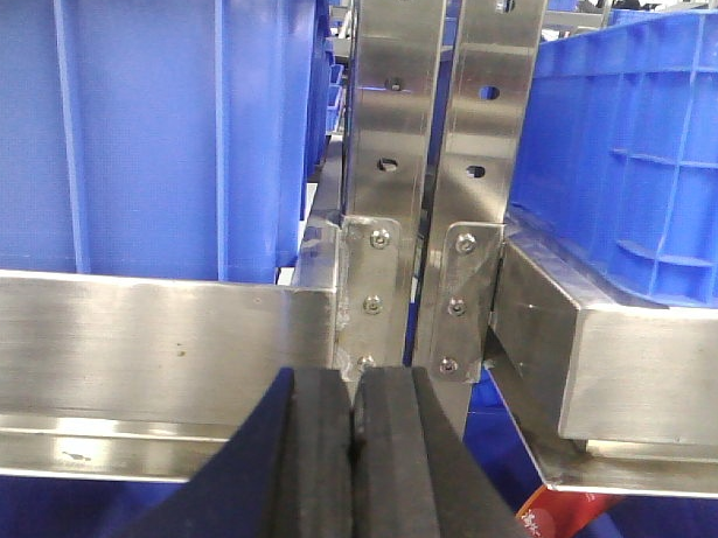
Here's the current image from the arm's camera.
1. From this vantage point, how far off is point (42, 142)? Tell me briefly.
Roughly 257 millimeters.
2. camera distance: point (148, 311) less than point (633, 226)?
Yes.
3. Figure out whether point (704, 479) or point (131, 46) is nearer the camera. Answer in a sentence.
The closer one is point (131, 46).
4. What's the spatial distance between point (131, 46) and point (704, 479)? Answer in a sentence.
I get 384 millimeters.
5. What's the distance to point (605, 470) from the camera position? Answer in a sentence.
I'd estimate 339 millimeters.
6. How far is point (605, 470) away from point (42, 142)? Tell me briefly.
Roughly 340 millimeters.
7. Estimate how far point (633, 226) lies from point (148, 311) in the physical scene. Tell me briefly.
roughly 283 millimeters
